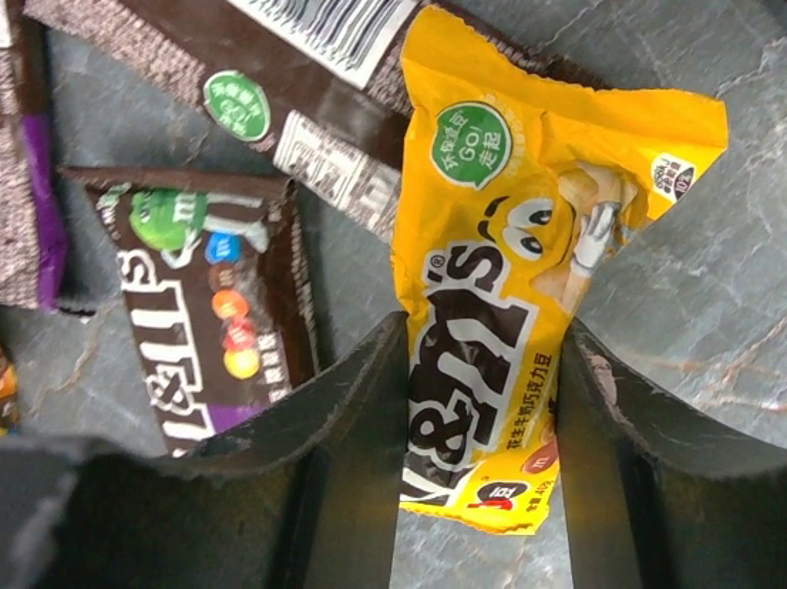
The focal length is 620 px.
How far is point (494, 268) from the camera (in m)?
0.12
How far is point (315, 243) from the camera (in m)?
0.16
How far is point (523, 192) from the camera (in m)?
0.11
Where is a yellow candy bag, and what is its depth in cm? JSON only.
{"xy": [547, 162], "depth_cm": 11.2}
